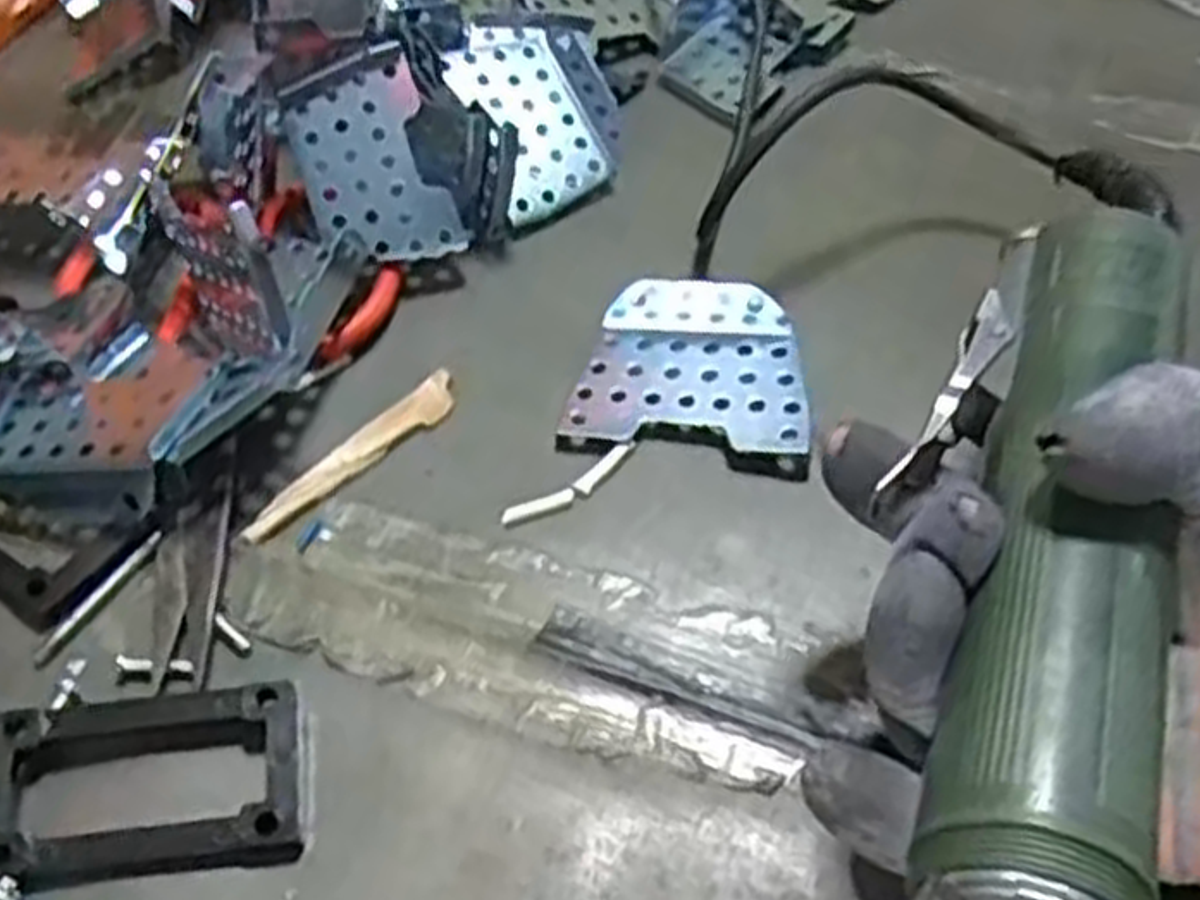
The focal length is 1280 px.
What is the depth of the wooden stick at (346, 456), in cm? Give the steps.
Edges: (244, 543), (452, 385)
Actual size ≈ 7.6 cm
Size in the image = √((452 - 244)² + (543 - 385)²) = 261 px
Depth = focal length × actual size / size in the image = 1280 × 7.6 / 261 = 37.3 cm
